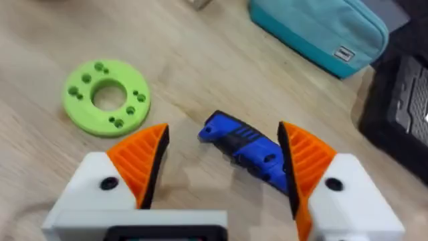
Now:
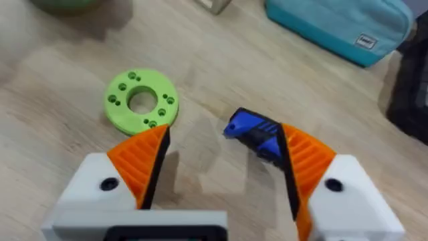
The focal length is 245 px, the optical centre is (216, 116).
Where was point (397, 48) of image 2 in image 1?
[371, 63]
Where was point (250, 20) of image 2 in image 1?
[232, 20]
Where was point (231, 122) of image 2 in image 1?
[207, 125]
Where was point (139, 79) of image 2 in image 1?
[107, 71]
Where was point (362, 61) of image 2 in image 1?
[338, 72]
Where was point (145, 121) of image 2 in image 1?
[111, 119]
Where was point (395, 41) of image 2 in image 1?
[371, 56]
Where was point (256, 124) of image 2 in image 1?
[233, 128]
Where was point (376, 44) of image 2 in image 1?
[353, 57]
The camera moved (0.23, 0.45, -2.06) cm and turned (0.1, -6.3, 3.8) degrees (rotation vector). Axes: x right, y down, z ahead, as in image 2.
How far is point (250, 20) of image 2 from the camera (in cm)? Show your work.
Match in image 1: (232, 20)
Lens distortion: small
Corrected for the turn = (232, 20) rotated by (-0.1, 6.3, -3.8) degrees = (253, 18)
Parallax in x = 253 - 250 = 3 px, too small to triangulate
Estimated depth: about 40.5 cm
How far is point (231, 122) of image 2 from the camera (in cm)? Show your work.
Match in image 1: (207, 125)
Lens distortion: small
Corrected for the turn = (207, 125) rotated by (-0.1, 6.3, -3.8) degrees = (235, 125)
Parallax in x = 235 - 231 = 4 px, too small to triangulate
Estimated depth: about 31.3 cm
